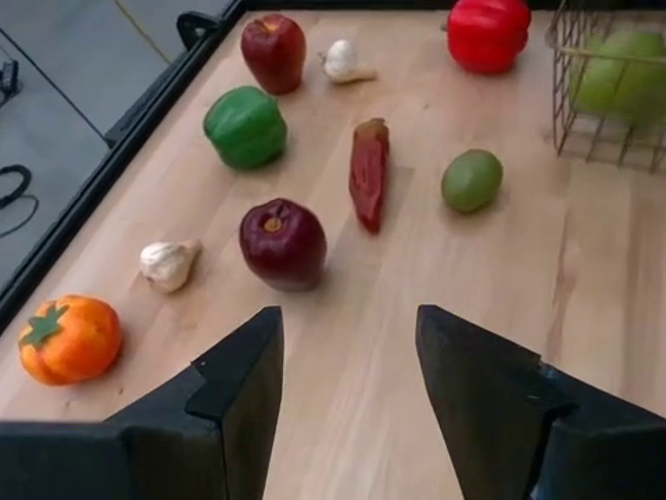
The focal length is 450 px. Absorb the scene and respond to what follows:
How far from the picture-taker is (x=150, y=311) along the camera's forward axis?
425 mm

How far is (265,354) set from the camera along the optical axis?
0.272 ft

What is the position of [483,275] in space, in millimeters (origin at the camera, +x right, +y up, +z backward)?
(127, -22, -387)

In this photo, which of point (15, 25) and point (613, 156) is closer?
point (613, 156)

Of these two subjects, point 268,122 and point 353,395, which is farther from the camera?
point 268,122

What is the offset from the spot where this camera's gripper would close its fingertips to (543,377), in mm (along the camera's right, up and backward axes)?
(29, 1, 39)

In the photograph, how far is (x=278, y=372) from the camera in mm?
95

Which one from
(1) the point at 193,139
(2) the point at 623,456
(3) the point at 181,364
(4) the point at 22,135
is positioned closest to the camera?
(2) the point at 623,456

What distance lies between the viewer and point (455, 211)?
428mm

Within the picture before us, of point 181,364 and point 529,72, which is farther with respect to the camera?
point 529,72

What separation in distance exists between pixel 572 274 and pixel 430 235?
11.8cm

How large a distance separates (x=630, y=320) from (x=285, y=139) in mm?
360

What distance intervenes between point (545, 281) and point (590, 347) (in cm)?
6.1

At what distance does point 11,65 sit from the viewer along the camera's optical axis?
2502mm

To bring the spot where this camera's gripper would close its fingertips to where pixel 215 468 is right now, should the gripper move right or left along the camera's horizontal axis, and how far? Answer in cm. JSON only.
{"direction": "left", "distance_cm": 1.9}

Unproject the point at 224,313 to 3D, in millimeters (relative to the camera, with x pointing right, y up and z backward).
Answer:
(-101, -58, -410)

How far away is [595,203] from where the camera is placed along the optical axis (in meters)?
0.407

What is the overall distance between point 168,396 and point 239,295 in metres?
0.361

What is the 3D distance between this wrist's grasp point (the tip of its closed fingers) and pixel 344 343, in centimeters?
27.0

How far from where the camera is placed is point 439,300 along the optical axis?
38.2 centimetres

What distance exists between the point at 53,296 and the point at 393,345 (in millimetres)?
357

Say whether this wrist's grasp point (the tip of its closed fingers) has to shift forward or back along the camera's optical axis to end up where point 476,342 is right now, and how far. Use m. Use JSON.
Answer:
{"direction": "back", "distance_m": 0.026}

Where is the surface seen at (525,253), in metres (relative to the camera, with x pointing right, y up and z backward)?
(0.163, -0.003, -0.392)

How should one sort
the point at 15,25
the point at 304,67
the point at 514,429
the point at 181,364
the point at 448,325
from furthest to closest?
the point at 15,25 > the point at 304,67 > the point at 181,364 > the point at 448,325 > the point at 514,429

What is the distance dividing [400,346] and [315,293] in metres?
0.089

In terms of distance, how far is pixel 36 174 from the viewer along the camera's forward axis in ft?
6.473

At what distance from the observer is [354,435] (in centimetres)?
33.3
